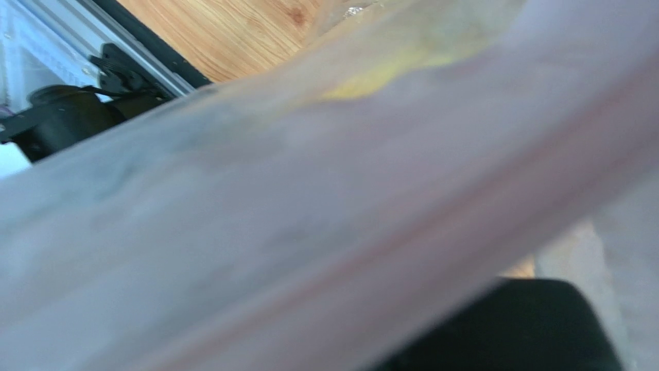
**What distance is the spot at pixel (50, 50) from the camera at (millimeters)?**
Depth: 452 mm.

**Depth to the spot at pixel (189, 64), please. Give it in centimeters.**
Roughly 37.4 cm from the viewpoint.

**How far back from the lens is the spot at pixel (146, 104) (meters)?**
That's 0.369 m.

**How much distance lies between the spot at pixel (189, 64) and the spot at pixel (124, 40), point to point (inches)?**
Straight line: 3.7 in.

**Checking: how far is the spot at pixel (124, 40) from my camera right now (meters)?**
Maybe 0.390 m.

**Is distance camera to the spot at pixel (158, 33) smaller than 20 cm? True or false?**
false

